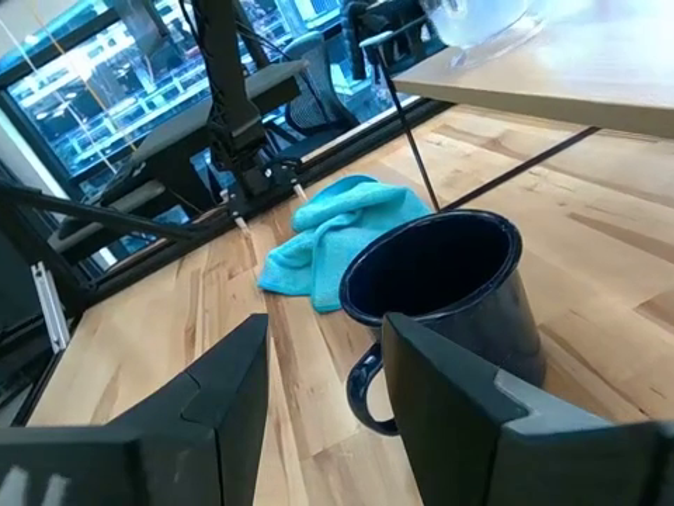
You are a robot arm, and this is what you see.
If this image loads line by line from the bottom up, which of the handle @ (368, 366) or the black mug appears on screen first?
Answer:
the handle
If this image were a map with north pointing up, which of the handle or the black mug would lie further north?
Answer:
the black mug
